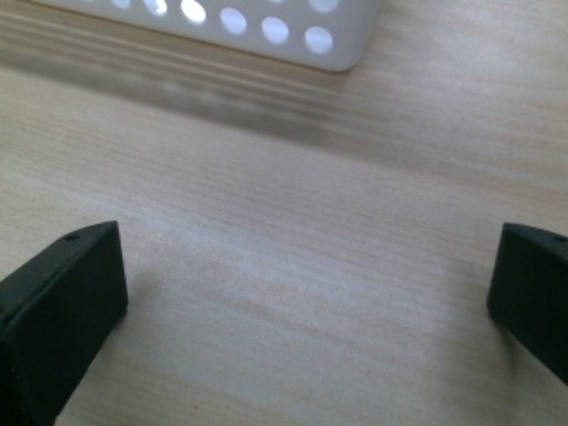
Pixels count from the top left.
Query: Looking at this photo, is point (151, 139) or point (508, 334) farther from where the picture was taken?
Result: Point (151, 139)
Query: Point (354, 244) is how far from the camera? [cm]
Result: Roughly 10.7 cm
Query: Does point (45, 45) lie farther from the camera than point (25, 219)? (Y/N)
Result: Y
